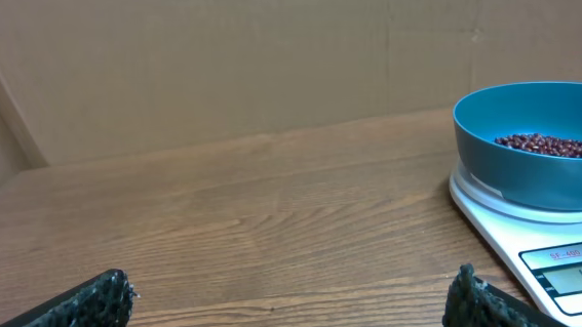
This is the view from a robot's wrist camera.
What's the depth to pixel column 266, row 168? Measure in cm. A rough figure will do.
Approx. 51 centimeters
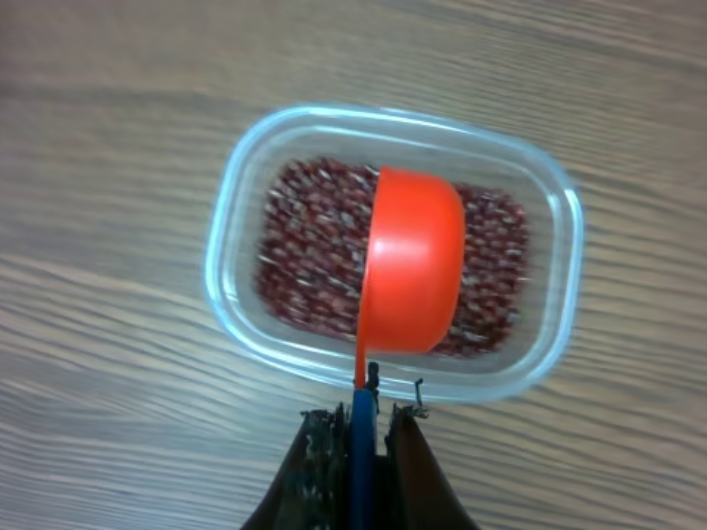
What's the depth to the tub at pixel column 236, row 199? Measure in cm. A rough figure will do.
Approx. 21 centimeters
